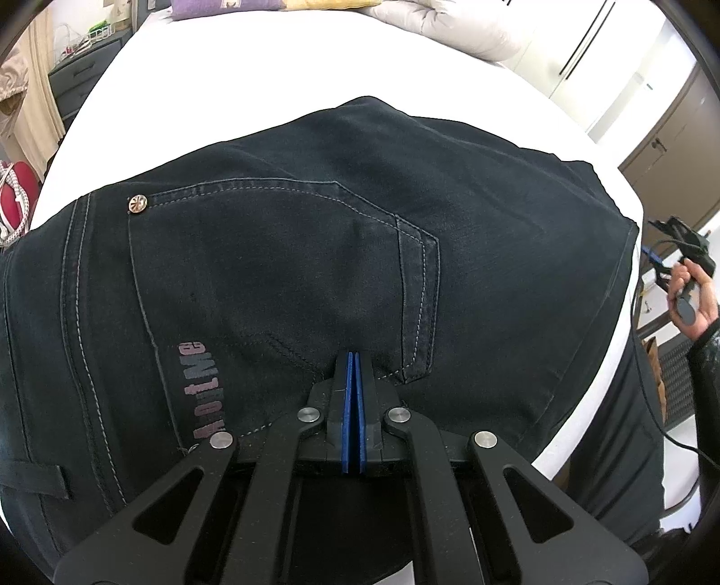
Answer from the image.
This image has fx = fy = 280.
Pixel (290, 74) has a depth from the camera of twenty-nine centimetres.
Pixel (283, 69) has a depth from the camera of thirty centimetres.
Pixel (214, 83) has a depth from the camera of twenty-five centimetres.
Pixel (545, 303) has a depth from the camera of eighteen centimetres.
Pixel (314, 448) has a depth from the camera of seven centimetres.
